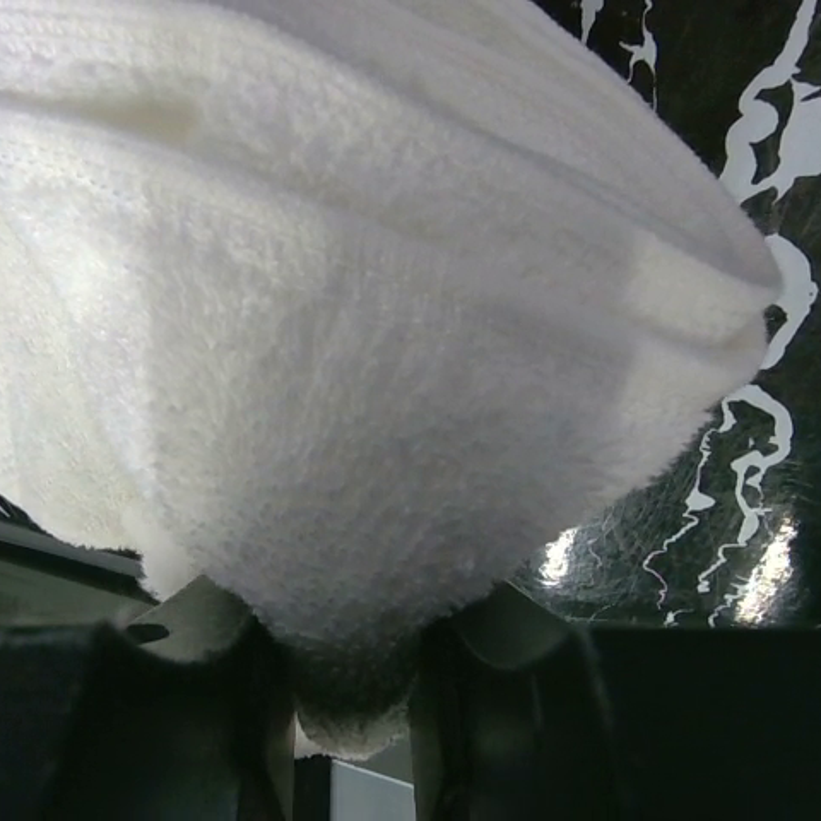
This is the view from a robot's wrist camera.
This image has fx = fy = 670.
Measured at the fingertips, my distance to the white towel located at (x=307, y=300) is 7 cm.
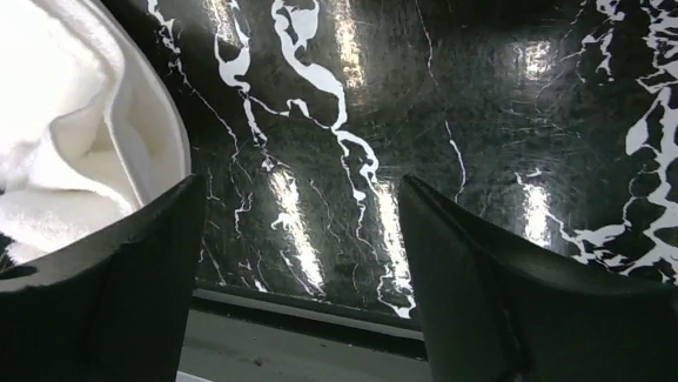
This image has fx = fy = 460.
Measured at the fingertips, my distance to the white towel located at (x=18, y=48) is 20 cm.
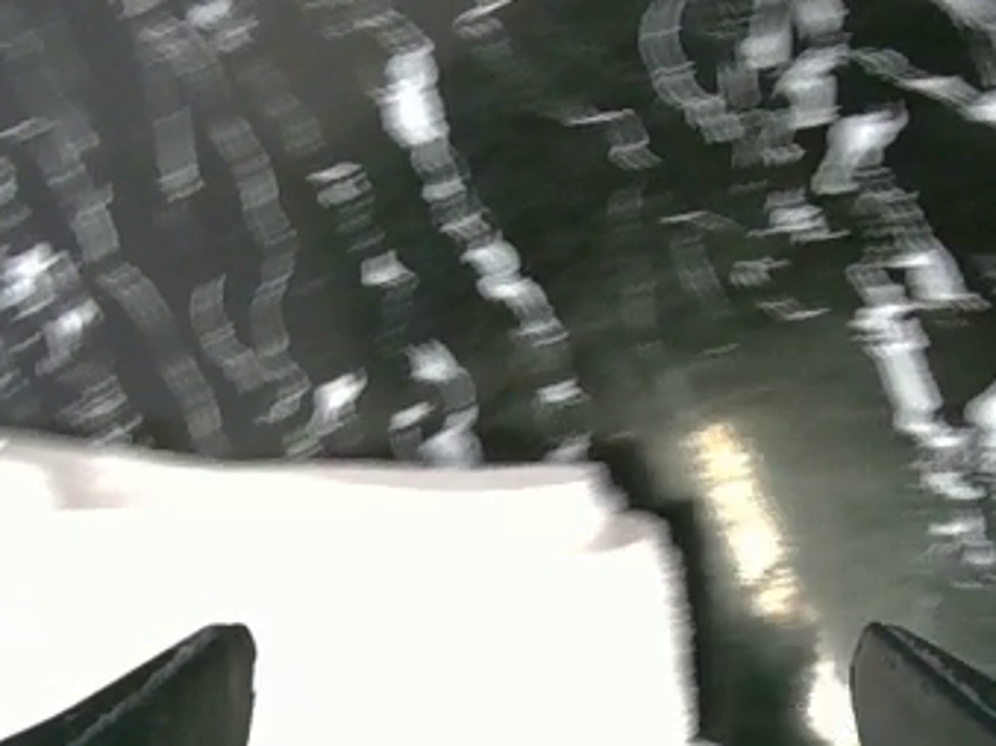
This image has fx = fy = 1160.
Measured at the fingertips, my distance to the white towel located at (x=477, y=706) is 23 cm.
